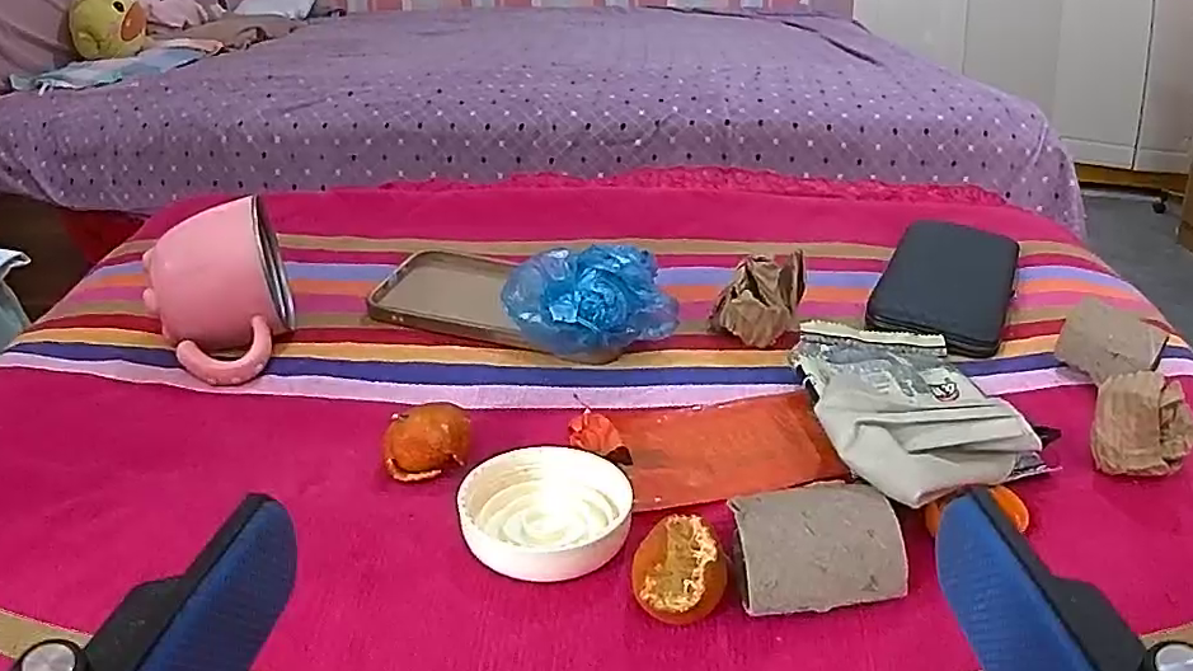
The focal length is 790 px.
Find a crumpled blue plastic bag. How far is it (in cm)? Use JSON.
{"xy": [591, 296], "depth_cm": 36.2}
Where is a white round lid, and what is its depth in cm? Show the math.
Location: (544, 512)
Edge pixels: (458, 514), (632, 514)
Apparent size = 632 - 458 = 174 px
Physical size ≈ 6.0 cm
Depth = focal length · physical size / apparent size = 790 · 6.0 / 174 = 27.2 cm
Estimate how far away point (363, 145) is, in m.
1.114
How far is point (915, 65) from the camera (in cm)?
147.7
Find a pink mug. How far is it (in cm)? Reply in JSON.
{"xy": [216, 287], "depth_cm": 36.0}
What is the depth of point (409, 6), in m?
2.916
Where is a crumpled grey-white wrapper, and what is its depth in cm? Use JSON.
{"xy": [912, 414], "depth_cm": 27.2}
